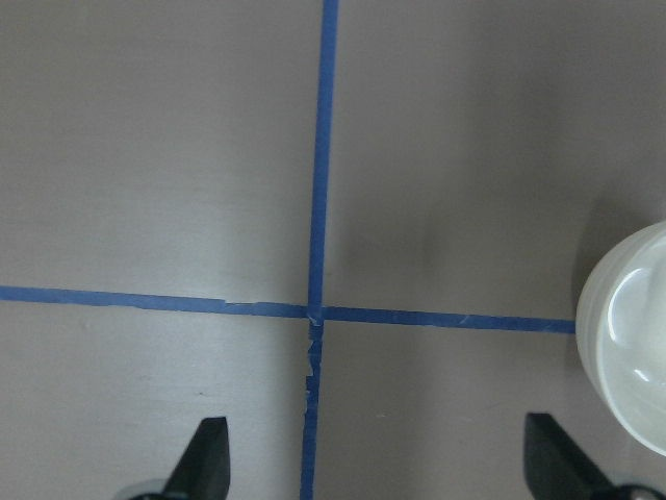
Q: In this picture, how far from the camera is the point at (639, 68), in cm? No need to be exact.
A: Roughly 32 cm.
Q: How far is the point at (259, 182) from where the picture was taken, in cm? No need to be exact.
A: I'd say 32 cm.
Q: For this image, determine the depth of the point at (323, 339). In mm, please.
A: 341 mm.
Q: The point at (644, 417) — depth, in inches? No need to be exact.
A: Depth: 12 in.
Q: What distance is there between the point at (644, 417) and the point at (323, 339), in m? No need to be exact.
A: Best guess: 0.22 m.
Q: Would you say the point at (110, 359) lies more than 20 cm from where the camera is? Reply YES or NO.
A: YES
